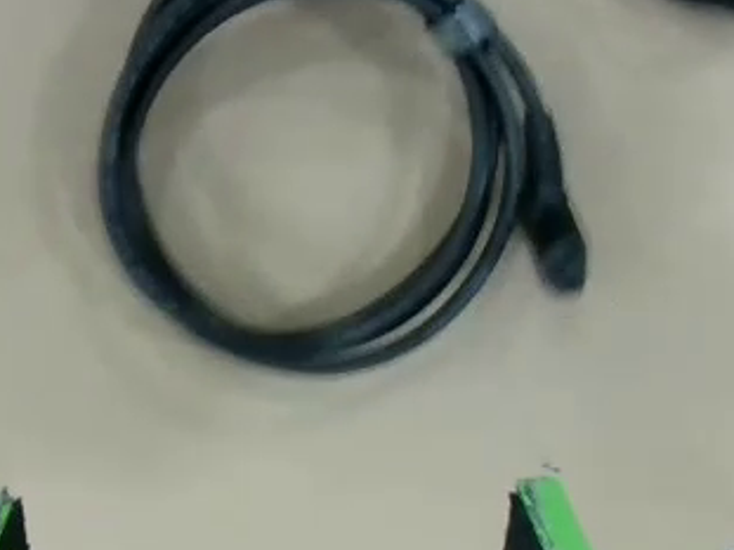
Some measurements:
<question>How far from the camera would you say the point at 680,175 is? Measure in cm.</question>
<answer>32.9 centimetres</answer>
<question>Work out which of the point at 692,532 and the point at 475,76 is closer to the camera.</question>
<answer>The point at 475,76</answer>
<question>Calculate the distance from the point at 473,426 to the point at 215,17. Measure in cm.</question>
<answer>17.7 centimetres</answer>
